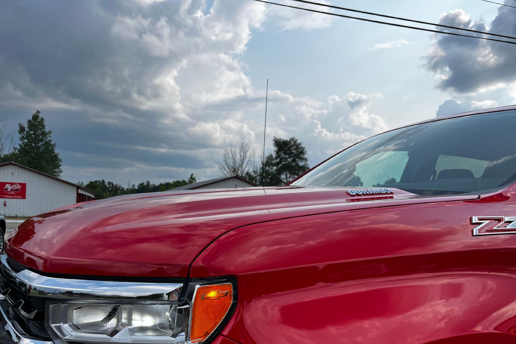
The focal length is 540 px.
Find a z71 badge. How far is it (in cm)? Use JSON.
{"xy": [503, 225], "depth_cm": 160.3}
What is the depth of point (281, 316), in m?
1.292
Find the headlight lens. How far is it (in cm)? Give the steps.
Pixel: (147, 320)
Endpoints: (51, 326), (227, 314)
Apparent size = √((227 - 51)² + (326 - 314)²) = 176 px
Real size ≈ 41.7 cm
Distance from the camera = focal length × real size / apparent size = 540 × 41.7 / 176 = 127.9 cm
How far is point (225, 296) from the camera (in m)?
1.289
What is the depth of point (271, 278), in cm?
131.2
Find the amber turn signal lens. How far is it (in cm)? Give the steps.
Pixel: (209, 309)
Endpoints: (192, 341), (223, 283)
Apparent size = √((223 - 192)² + (341 - 283)²) = 66 px
Real size ≈ 15.5 cm
Distance from the camera = focal length × real size / apparent size = 540 × 15.5 / 66 = 126.8 cm
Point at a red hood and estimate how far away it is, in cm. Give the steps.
Pixel: (170, 227)
Endpoints: (6, 250), (474, 196)
Apparent size = √((474 - 6)² + (250 - 196)²) = 471 px
Real size ≈ 128.2 cm
Distance from the camera = focal length × real size / apparent size = 540 × 128.2 / 471 = 147.0 cm
